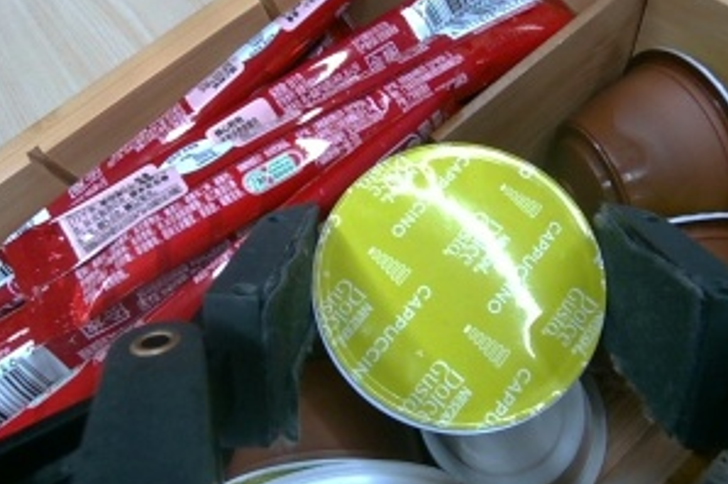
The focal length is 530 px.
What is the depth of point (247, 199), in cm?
10.9
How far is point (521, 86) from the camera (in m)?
0.118
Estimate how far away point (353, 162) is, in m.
0.110
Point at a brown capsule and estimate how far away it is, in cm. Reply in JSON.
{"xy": [658, 143], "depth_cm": 12.2}
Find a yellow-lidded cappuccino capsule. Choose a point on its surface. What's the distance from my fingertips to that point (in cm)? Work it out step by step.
Where the fingertips would meet: pixel (451, 235), depth ≈ 11.2 cm
Yellow-lidded cappuccino capsule: pixel (458, 279), depth ≈ 7.9 cm
Forward = object depth - fingertip depth = 7.9 - 11.2 = -3.3 cm
Right of the fingertips ≈ -0.2 cm
Down from the fingertips ≈ 0.5 cm
Total distance = √(forward² + right² + down²) = √((-3.3)² + (-0.2)² + 0.5²) = 3.3 cm
